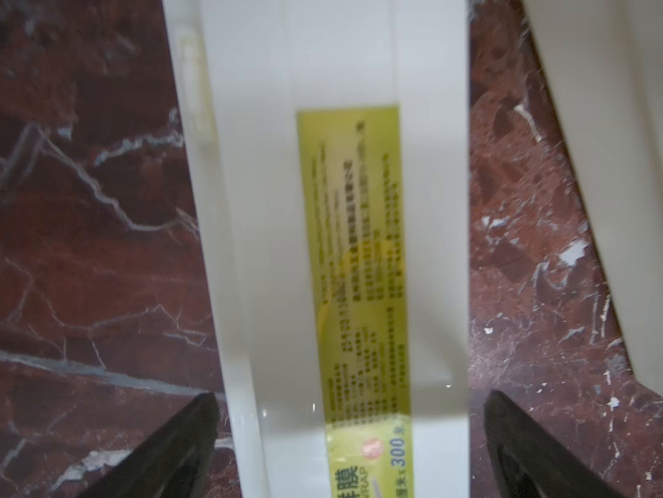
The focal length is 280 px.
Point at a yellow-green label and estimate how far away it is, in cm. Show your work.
Pixel: (348, 139)
Edge pixels: (314, 307), (406, 302)
Size in the image = √((406 - 314)² + (307 - 302)²) = 92 px
Actual size ≈ 2.9 cm
Distance from the camera = focal length × actual size / size in the image = 280 × 2.9 / 92 = 8.8 cm
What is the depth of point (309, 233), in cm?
8.4
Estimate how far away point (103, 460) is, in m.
0.180
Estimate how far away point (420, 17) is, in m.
0.078
